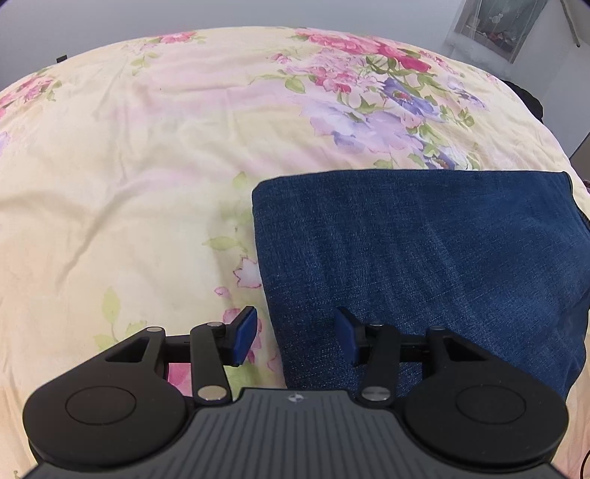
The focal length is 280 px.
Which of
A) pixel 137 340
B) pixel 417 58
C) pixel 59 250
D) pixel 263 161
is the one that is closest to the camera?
pixel 137 340

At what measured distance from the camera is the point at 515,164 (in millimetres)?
338

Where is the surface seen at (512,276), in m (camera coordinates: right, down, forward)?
(0.202, 0.033, 0.199)

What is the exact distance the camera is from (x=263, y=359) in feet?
0.544

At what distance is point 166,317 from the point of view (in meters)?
0.167

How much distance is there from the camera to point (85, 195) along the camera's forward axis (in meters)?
0.195

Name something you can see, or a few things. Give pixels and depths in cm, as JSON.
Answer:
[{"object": "dark blue pants", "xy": [424, 258], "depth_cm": 19.6}, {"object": "pale yellow floral bedspread", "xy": [143, 183], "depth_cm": 21.3}]

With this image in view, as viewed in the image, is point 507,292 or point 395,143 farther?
point 395,143

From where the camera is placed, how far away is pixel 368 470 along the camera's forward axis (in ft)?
0.120

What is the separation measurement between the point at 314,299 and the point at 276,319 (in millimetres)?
26

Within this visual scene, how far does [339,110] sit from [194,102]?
0.551 feet

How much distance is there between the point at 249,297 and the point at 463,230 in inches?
7.37

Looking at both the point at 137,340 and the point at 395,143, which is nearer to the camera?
the point at 137,340

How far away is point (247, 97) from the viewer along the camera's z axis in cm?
29.1

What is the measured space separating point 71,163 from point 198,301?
0.672 feet

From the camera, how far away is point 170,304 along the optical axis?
0.566 ft

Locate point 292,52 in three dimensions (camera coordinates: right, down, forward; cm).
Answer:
(-0.4, -29.7, 37.0)

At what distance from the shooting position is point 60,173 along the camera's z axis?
0.200 meters
